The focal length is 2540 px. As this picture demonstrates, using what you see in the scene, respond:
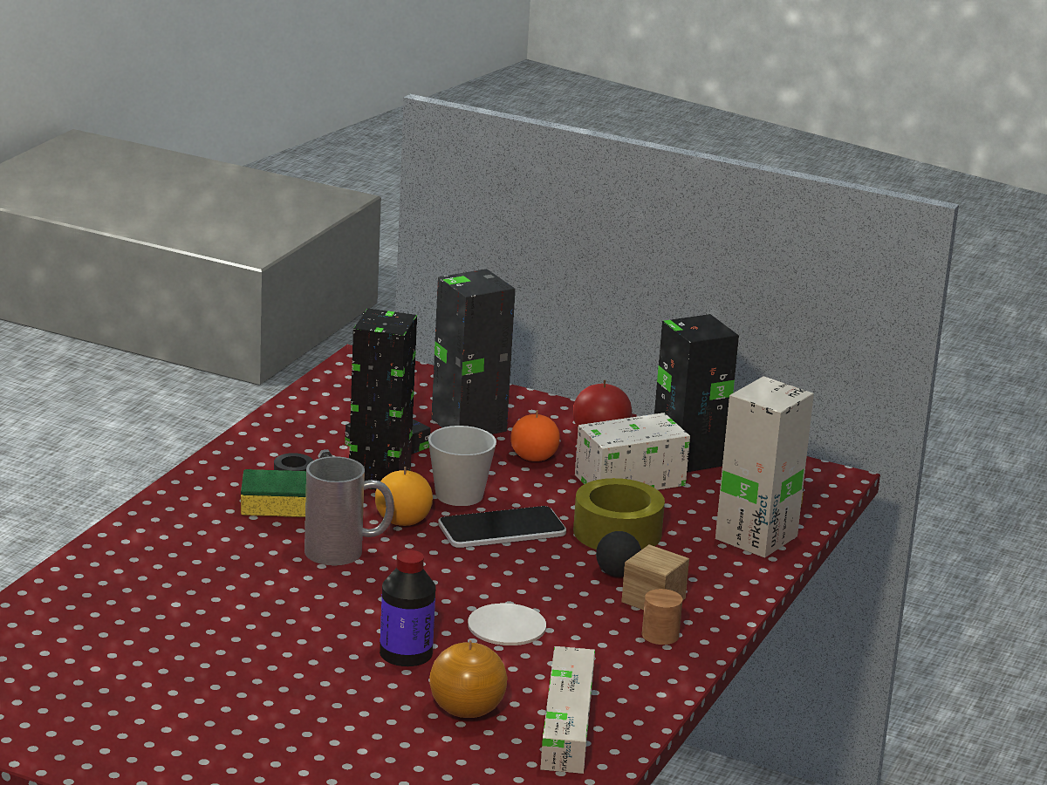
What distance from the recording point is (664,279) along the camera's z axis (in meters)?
3.562

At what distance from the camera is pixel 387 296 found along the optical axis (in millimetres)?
5360

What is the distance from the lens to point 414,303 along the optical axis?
3754mm

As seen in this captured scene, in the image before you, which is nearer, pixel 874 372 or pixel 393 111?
pixel 874 372

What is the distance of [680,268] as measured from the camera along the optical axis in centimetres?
354.5

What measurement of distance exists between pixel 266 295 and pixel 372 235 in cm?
43.6

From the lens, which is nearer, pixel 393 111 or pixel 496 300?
pixel 496 300

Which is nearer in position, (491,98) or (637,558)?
(637,558)

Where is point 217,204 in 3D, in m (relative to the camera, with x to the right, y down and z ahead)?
(-0.616, -0.379, 5.119)

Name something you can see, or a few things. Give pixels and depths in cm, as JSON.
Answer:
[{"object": "box", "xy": [763, 466], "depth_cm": 305.9}]

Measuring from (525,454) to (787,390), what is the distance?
1.271 ft

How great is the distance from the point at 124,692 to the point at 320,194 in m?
2.576

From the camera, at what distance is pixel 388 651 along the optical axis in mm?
2821

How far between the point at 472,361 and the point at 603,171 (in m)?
0.396

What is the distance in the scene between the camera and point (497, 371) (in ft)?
10.952

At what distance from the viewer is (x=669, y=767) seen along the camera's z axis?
3773mm

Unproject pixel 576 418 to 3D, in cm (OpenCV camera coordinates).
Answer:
(7.0, 3.4, 335.8)

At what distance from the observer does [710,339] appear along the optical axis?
10.610ft
